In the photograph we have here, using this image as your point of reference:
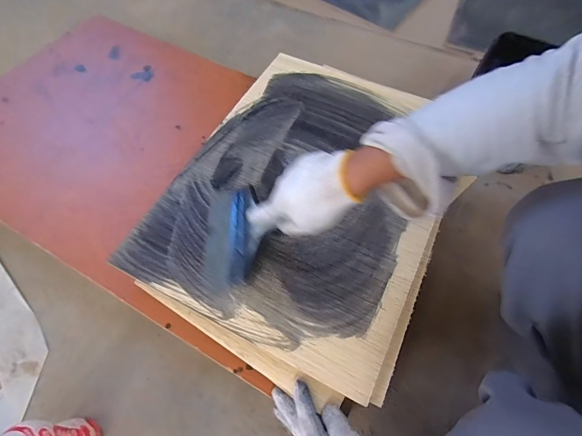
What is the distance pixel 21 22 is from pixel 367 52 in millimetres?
1016

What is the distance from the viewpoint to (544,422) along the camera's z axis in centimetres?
25.3

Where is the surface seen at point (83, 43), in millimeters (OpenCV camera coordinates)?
(-500, -420, 846)

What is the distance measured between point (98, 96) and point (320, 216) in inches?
25.54

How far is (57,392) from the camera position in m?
0.584

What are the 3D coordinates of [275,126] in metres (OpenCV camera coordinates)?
(-0.030, -0.175, 0.671)

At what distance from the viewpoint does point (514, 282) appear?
38.5cm

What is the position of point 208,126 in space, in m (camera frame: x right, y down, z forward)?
(-0.173, -0.192, 0.740)

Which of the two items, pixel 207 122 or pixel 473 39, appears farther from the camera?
pixel 473 39

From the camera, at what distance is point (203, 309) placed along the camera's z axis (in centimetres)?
50.1

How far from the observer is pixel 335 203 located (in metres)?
0.399

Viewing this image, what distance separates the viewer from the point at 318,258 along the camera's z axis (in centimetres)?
54.1

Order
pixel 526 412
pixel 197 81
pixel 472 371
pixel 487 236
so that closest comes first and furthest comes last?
pixel 526 412, pixel 472 371, pixel 487 236, pixel 197 81

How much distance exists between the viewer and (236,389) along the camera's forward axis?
0.587 m

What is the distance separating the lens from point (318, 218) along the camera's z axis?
0.412m

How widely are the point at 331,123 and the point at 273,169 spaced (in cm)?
15.5

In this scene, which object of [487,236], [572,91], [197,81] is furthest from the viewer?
[197,81]

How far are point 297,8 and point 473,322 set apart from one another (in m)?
1.010

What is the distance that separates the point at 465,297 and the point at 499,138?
41.8cm

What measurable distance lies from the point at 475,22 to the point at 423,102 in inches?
23.68

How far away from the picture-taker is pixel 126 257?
1.775ft

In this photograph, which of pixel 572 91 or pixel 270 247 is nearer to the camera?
pixel 572 91

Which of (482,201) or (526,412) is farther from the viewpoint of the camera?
(482,201)
